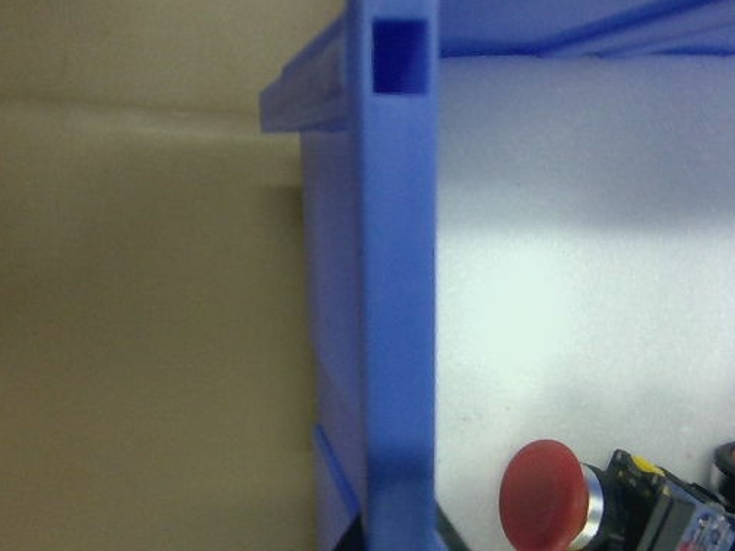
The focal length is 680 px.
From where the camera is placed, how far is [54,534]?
0.968 feet

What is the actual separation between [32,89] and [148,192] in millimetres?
60

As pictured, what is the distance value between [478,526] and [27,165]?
24.9cm

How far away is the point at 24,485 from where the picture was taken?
0.953 ft

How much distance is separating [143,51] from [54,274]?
100 millimetres

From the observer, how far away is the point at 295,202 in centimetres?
29.5

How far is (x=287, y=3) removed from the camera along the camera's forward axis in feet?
0.94

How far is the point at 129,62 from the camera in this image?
278mm

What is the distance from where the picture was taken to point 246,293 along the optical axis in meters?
0.30

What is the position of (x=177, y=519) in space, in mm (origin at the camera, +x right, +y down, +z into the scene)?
(-87, 111, 303)

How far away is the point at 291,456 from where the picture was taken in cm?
30.8

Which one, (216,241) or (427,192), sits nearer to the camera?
(427,192)

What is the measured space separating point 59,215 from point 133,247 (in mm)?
33

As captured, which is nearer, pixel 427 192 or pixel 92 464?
pixel 427 192

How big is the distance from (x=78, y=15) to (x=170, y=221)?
90 mm

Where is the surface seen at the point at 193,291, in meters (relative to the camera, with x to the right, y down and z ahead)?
(-0.076, 0.007, 0.292)

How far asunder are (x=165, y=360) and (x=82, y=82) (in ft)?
0.40

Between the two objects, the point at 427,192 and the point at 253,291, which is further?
the point at 253,291

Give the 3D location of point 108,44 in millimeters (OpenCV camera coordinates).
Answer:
(-106, -94, 276)

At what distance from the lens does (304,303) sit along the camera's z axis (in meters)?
0.30

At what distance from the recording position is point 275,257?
296mm
